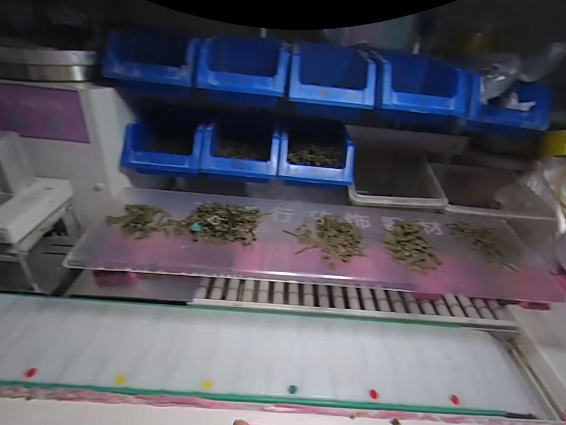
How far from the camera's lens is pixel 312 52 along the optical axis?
0.587 meters

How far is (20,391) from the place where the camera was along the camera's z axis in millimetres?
350

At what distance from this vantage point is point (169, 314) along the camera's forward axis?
0.445m

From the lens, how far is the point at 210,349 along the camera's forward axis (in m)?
0.399

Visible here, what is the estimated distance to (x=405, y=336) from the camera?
0.439 metres

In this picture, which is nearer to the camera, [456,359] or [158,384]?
[158,384]

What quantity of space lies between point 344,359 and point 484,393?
0.170m

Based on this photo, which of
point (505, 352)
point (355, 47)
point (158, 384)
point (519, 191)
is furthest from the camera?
point (519, 191)

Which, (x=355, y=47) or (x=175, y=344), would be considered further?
(x=355, y=47)

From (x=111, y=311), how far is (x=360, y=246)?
1.134 ft

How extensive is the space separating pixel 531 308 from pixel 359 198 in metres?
0.327

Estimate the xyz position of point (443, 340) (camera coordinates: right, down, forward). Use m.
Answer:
(0.219, 0.174, 0.437)

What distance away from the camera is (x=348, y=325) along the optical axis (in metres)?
0.446

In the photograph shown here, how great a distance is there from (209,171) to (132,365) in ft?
0.960

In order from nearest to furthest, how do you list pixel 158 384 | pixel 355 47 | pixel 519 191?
1. pixel 158 384
2. pixel 355 47
3. pixel 519 191

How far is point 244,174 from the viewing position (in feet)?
1.761

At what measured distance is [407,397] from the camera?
373mm

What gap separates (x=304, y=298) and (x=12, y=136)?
0.468 metres

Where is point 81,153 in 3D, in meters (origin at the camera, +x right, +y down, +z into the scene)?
(-0.312, -0.092, 0.514)

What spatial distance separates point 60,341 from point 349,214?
419mm

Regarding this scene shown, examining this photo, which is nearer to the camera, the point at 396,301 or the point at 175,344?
the point at 175,344

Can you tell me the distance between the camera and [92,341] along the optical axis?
1.309 feet

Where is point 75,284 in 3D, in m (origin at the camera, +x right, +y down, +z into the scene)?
(-0.301, 0.105, 0.481)
